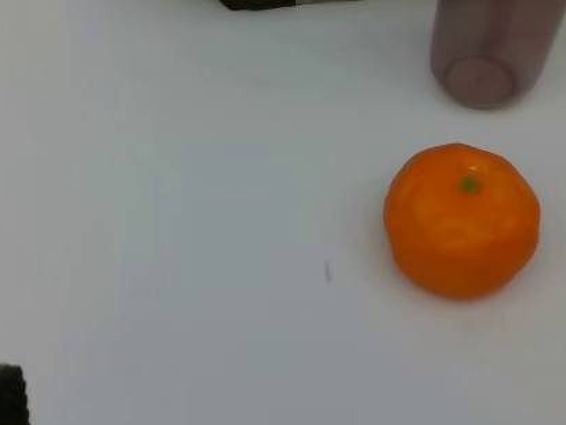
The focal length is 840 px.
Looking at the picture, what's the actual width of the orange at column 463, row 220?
Just about 2.9 in.
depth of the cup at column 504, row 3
Approximately 16.9 in.
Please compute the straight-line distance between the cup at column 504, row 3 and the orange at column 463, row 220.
roughly 4.6 in
